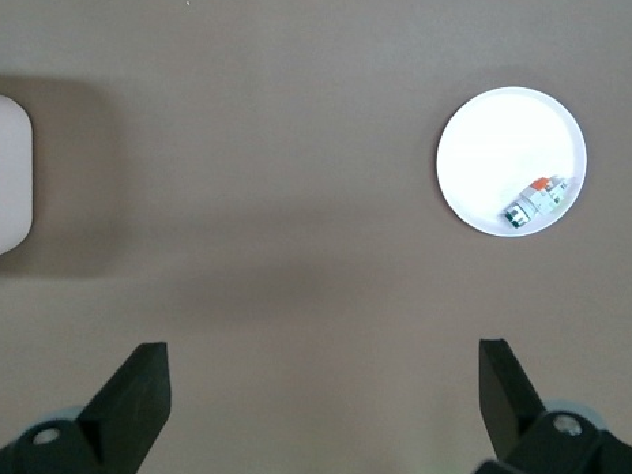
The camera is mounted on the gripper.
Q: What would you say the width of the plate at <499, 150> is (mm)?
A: 185 millimetres
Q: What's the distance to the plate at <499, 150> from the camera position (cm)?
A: 65.8 centimetres
